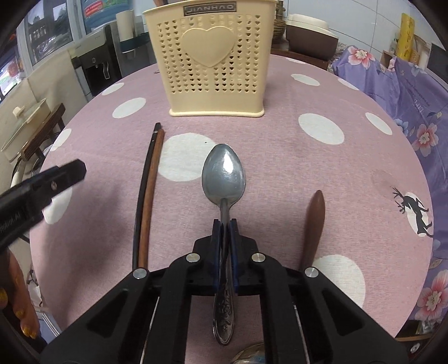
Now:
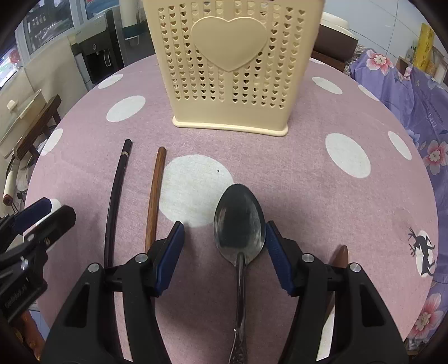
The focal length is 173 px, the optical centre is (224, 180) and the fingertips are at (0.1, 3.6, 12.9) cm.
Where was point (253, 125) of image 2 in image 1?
[234, 109]
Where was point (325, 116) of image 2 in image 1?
[300, 101]
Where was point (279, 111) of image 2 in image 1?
[252, 95]
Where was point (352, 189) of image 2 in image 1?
[325, 152]
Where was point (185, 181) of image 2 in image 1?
[179, 151]
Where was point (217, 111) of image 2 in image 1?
[204, 100]
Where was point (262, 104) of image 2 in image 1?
[238, 90]
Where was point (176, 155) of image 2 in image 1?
[173, 134]
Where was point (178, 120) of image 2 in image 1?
[174, 111]
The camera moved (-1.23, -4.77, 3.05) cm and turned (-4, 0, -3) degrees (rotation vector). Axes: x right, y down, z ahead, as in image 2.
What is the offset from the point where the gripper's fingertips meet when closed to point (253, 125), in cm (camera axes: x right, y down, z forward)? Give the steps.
Same point in image 1: (234, 109)
Lens distortion: too large to triangulate
Depth ≈ 17.3 cm
Right of the camera ≈ 3.1 cm
Down from the camera ≈ -5.8 cm
From the fingertips = (right, down, depth) - fingertips = (3.1, -5.8, 17.3) - (0.1, 3.6, 12.9) = (3.0, -9.4, 4.4) cm
Between the fingers? no
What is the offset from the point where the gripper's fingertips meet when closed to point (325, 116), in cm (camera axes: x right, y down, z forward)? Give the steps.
Same point in image 1: (300, 101)
Lens distortion: large, but it has little effect on this depth
Corrected for the turn = (300, 101) rotated by (4, 0, 3) degrees = (307, 90)
Parallax in y = 90 - 116 = -26 px
Pixels from centre = 90 - 180 = -90 px
Depth = (focal length * move down - pixels from centre * move ahead) / parallax = (173 * (-4.77) - (-90) * 3.05) / (-26) = (-825.21 - (-274.5)) / (-26) = -550.71 / (-26) = 21.2 cm
Right of the camera ≈ 15.0 cm
Down from the camera ≈ -9.6 cm
From the fingertips = (right, down, depth) - fingertips = (15.0, -9.6, 21.2) - (0.1, 3.6, 12.9) = (14.9, -13.2, 8.3) cm
Between the fingers? no
